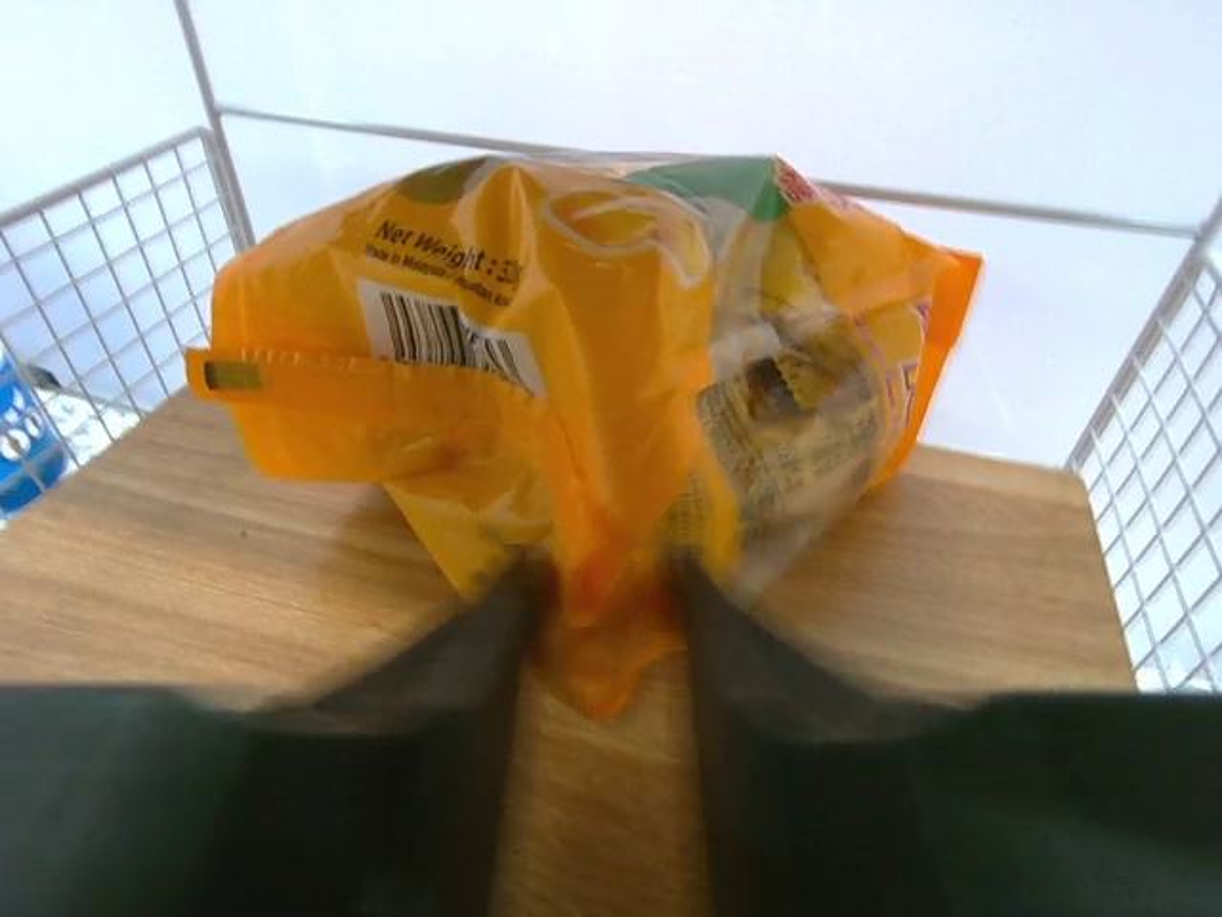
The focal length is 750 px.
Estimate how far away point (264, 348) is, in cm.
15.0
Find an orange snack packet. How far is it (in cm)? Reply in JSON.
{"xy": [573, 363], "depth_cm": 12.1}
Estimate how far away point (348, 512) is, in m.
0.210
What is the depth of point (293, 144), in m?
0.431
